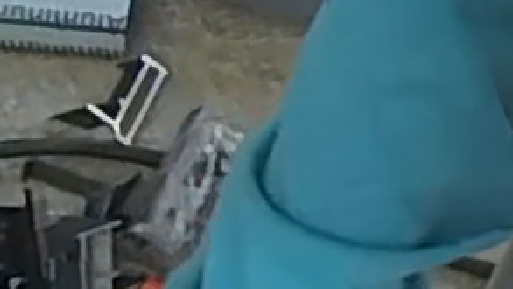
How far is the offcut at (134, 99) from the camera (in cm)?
65.7
